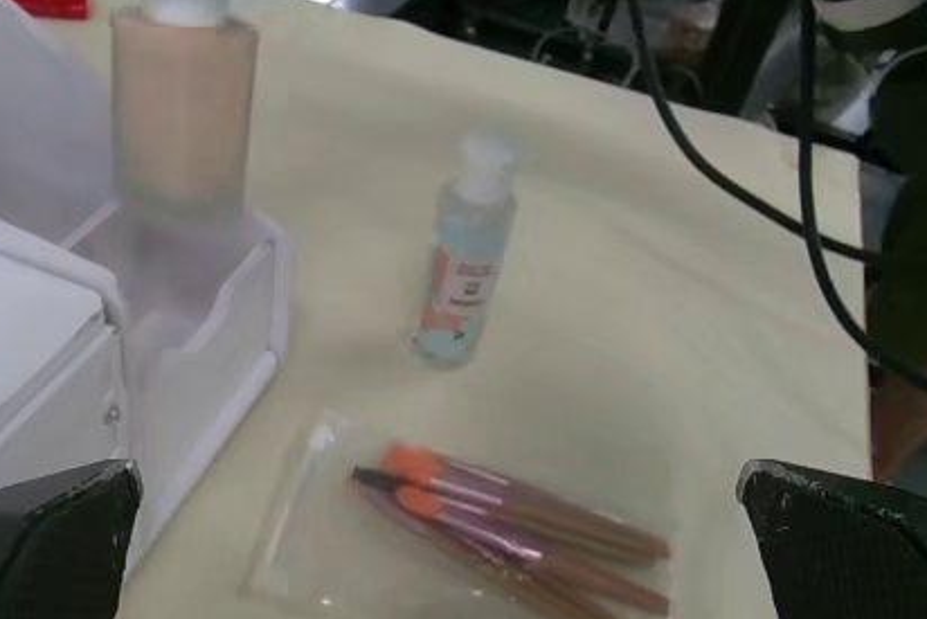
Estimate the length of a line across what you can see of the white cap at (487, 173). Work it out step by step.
Physical span: about 2.7 cm
Edges: (487, 133), (487, 203)
Apparent span = 203 - 133 = 70 px
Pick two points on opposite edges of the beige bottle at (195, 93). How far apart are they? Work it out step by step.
Physical span: about 4.3 cm
Edges: (115, 93), (253, 93)
Apparent span = 253 - 115 = 138 px
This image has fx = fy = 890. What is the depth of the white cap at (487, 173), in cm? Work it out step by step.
Depth = focal length * physical span / apparent span = 890 * 2.7 / 70 = 34.3 cm
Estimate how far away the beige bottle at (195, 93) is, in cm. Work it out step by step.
Depth = focal length * physical span / apparent span = 890 * 4.3 / 138 = 27.7 cm
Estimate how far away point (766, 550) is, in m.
0.096
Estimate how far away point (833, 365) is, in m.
0.436
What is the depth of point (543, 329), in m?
0.429
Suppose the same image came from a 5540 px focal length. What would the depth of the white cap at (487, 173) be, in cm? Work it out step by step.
Depth = focal length * physical span / apparent span = 5540 * 2.7 / 70 = 213.7 cm
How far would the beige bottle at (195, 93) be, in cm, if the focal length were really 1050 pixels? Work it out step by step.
Depth = focal length * physical span / apparent span = 1050 * 4.3 / 138 = 32.7 cm
